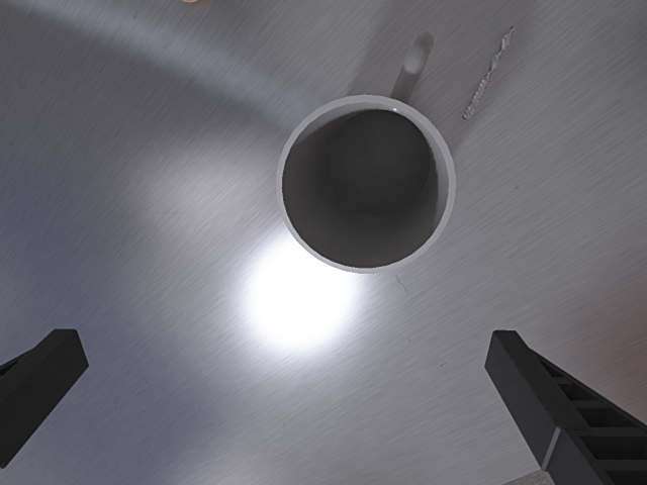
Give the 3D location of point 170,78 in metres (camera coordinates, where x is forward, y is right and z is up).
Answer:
(0.283, -0.120, 0.129)

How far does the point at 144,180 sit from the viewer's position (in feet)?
1.038

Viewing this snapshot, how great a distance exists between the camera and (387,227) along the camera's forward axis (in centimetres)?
24.2

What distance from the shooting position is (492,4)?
0.228 meters

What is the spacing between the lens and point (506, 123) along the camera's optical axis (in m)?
0.247

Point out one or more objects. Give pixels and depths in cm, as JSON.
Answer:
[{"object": "mug", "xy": [368, 177], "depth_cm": 27.3}]

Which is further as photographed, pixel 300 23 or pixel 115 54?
pixel 115 54

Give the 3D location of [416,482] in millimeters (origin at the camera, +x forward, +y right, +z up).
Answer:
(363, 93, -242)

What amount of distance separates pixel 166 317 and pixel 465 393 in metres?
0.292

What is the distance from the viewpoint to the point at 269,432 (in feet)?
1.251

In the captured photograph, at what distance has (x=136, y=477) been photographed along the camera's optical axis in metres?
0.450

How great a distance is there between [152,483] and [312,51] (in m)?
0.518

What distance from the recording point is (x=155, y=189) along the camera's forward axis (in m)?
0.317

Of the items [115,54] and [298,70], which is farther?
[115,54]

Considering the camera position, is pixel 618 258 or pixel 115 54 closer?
pixel 618 258

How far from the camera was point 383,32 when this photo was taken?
0.802 ft

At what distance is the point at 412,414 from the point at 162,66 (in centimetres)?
37.0

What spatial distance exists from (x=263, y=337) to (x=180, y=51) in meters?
0.253
